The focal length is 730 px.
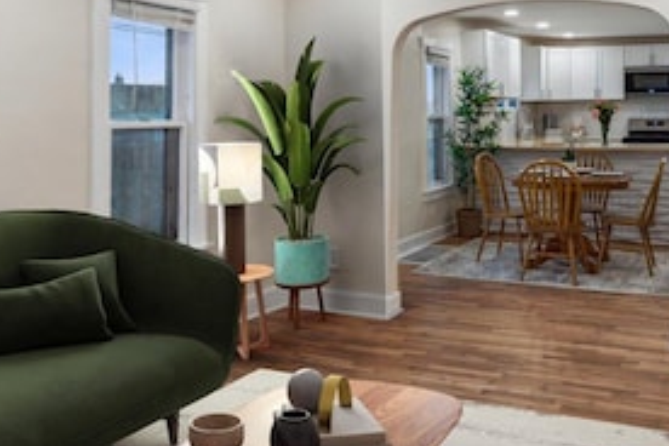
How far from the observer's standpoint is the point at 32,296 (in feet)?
10.1

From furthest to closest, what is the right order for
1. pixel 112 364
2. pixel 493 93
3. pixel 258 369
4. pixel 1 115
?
pixel 493 93 > pixel 258 369 > pixel 1 115 > pixel 112 364

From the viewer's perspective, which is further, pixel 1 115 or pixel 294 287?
pixel 294 287

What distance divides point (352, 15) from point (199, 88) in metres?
1.14

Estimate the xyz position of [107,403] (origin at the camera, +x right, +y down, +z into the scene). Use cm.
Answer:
(-73, 58, 275)

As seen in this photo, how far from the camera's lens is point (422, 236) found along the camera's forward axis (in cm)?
741

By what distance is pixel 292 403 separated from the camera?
2358 millimetres

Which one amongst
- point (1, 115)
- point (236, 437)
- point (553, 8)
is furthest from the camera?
point (553, 8)

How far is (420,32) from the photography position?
693cm

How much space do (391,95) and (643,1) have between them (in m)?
1.74

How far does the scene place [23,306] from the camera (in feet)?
10.0

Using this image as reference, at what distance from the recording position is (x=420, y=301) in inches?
213

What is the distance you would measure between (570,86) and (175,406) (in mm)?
7696

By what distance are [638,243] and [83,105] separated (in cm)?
510

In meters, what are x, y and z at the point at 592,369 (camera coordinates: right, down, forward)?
(1.38, 0.77, 3.84)

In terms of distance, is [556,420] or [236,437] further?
[556,420]

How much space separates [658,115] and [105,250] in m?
7.90

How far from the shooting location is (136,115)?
14.0 ft

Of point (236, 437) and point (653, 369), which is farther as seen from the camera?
point (653, 369)

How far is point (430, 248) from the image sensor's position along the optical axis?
7304 millimetres

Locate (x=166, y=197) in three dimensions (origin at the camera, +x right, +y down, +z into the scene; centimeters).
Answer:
(-94, -17, 453)

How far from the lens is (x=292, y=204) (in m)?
4.74

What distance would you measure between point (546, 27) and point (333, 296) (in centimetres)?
500
